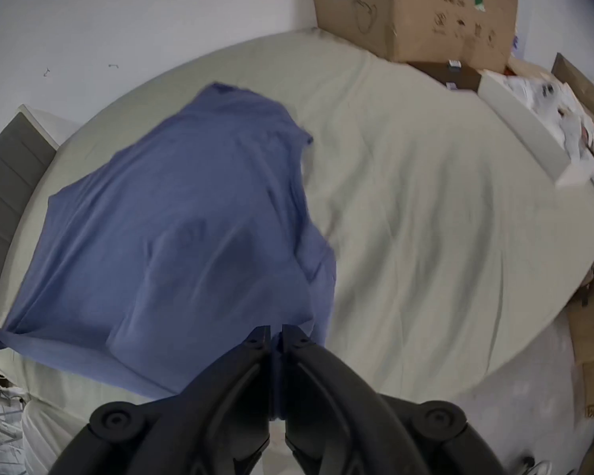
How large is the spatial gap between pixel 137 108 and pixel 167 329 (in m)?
0.71

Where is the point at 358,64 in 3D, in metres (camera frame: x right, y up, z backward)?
(0.154, 0.400, -0.414)

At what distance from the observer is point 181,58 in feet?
2.26

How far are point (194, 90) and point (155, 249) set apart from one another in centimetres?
47.1

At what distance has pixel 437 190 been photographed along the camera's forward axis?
227 mm

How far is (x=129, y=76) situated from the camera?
0.65 metres

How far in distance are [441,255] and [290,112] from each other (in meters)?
0.30

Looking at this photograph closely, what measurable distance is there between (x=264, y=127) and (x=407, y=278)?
274 mm

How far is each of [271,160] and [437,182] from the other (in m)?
0.20

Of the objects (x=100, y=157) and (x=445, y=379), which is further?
(x=100, y=157)

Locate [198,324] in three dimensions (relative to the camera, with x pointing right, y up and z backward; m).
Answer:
(-0.086, -0.078, -0.177)

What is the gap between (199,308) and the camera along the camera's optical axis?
7.24 inches

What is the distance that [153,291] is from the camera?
0.19m

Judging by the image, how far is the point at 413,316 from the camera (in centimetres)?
17.0

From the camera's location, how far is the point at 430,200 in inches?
8.75

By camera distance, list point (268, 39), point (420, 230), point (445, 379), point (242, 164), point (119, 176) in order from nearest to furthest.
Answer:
point (445, 379) < point (420, 230) < point (242, 164) < point (119, 176) < point (268, 39)

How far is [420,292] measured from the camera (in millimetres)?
179

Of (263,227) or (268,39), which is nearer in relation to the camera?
(263,227)

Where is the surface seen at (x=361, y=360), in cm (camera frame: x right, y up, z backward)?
(5.3, -9.8, -16.0)

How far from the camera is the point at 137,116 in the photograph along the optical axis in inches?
18.41

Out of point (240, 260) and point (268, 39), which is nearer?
point (240, 260)

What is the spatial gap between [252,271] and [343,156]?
0.585 feet

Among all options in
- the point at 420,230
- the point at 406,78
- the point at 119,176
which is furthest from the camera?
the point at 406,78
